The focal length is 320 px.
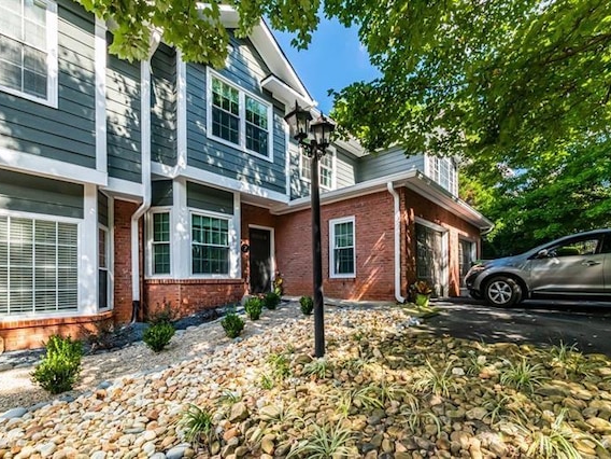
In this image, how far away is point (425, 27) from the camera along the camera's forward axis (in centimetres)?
364

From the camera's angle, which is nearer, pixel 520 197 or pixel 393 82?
pixel 393 82

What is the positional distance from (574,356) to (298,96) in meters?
8.97

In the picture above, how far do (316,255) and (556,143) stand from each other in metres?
5.16

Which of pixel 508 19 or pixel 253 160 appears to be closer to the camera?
pixel 508 19

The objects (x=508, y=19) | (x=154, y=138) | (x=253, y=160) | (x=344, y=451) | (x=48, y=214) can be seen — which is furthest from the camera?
(x=253, y=160)

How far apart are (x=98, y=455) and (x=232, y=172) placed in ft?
21.9

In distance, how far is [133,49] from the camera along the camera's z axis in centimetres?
291

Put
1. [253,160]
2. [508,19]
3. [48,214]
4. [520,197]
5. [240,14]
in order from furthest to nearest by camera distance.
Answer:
[520,197] → [253,160] → [48,214] → [508,19] → [240,14]

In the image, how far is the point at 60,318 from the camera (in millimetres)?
5502

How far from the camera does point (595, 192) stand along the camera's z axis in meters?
11.9

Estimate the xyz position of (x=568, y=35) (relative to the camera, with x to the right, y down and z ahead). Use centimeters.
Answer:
(292, -215, 348)

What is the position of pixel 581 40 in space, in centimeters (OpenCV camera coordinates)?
(332, -227, 377)

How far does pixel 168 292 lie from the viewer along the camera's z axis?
726cm

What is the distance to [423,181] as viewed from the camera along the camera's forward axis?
7.68 metres

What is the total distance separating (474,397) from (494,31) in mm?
4897

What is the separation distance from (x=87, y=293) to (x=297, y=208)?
582 centimetres

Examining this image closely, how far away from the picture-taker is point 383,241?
7.94 meters

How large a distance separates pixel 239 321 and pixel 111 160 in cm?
413

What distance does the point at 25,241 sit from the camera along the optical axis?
527cm

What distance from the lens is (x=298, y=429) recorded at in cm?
244

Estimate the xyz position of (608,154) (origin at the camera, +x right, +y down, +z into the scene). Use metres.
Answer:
(10.10, -2.49, 10.44)
